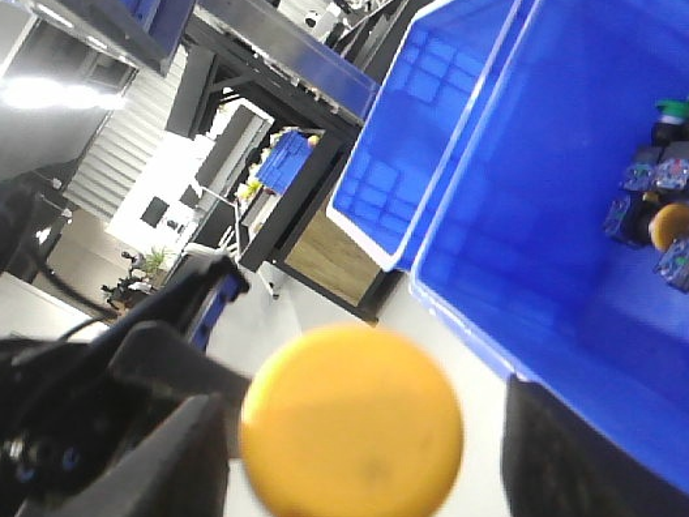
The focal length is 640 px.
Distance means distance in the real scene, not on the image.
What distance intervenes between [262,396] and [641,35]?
52.3 centimetres

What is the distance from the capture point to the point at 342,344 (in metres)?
0.115

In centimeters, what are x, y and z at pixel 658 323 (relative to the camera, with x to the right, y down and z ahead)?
(23.2, 4.8, 47.1)

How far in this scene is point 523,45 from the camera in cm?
50.6

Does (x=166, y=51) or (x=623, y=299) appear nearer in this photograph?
(x=623, y=299)

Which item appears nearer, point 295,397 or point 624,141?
point 295,397

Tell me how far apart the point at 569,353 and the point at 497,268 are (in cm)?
9.0

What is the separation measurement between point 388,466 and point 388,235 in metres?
0.742

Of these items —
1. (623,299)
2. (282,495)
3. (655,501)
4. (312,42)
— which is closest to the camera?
(655,501)

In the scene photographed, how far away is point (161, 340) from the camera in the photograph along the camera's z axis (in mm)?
198

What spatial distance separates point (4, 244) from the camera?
20.5 cm

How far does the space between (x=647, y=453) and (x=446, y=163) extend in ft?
0.958

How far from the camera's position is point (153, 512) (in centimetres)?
8.4

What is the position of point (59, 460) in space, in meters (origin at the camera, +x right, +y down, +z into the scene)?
(-0.082, 0.058, 0.188)

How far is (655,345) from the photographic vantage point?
46.6 cm

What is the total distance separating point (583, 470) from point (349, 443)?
3.7 centimetres

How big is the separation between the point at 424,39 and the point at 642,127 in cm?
44.7

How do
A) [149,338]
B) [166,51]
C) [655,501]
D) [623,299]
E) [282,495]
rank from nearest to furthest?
[655,501]
[282,495]
[149,338]
[623,299]
[166,51]

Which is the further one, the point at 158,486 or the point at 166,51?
the point at 166,51

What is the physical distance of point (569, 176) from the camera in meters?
0.535

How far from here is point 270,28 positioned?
3.005 feet

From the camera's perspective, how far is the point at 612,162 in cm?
53.4

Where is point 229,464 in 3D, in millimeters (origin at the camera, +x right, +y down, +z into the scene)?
(-23, 41, 129)
